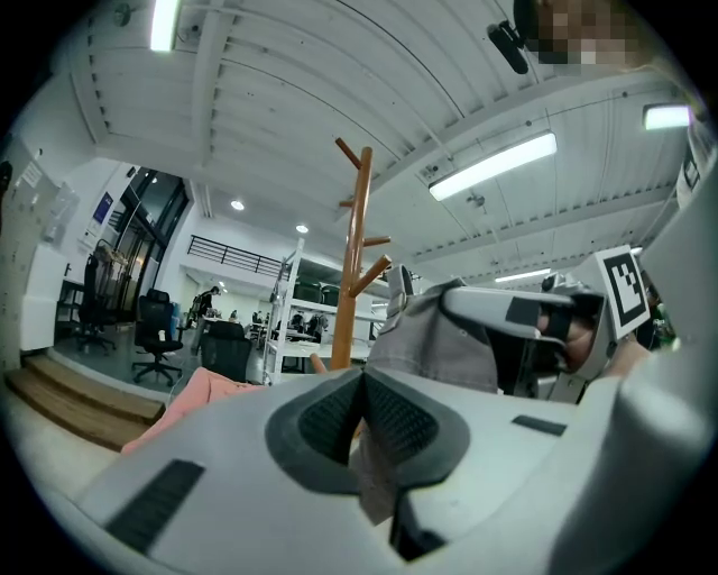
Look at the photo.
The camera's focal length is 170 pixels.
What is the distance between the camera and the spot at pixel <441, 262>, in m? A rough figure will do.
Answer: 3.3 metres
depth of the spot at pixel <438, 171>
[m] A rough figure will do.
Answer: 1.4 metres
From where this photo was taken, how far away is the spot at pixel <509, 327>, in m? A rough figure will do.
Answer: 0.1 metres
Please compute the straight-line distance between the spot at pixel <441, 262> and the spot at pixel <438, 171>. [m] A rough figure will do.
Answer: 2.2 metres
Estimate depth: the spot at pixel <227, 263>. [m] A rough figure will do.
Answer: 4.8 metres
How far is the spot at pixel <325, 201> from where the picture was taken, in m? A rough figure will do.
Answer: 2.0 metres
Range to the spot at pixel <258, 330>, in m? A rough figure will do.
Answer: 5.1 metres
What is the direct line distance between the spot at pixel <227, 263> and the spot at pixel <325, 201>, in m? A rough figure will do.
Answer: 4.9 metres
